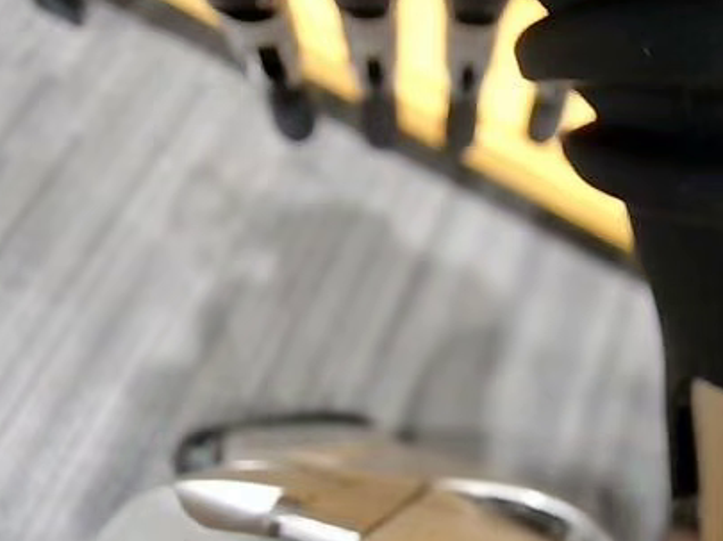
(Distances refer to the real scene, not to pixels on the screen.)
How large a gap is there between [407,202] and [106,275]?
1.008 feet

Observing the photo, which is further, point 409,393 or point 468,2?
point 409,393

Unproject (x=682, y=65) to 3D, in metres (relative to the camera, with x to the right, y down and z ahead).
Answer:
(0.034, -0.022, 0.054)

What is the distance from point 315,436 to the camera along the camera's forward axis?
0.530 meters

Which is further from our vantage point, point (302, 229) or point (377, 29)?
point (302, 229)

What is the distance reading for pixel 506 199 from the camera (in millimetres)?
602

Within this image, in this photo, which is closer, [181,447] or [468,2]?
[468,2]

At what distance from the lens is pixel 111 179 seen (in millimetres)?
547

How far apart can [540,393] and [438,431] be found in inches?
4.66

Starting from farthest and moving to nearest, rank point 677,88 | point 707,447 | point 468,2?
1. point 468,2
2. point 707,447
3. point 677,88

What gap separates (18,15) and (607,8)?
2.194 feet

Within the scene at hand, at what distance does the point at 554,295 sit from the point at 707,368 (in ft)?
1.778

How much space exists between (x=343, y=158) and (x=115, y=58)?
0.830 ft

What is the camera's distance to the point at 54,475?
49.8 cm

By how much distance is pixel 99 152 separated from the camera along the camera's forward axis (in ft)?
1.803

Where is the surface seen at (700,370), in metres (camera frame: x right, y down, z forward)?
(0.050, 0.015, 0.077)

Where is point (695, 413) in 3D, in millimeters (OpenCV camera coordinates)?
(52, 22, 82)

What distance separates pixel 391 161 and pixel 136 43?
292 millimetres

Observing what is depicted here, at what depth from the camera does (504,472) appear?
1.803 feet

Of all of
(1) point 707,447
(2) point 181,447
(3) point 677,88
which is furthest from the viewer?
(2) point 181,447

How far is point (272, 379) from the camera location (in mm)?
534

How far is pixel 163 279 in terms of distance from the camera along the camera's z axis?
538 mm

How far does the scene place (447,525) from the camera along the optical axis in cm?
21.8
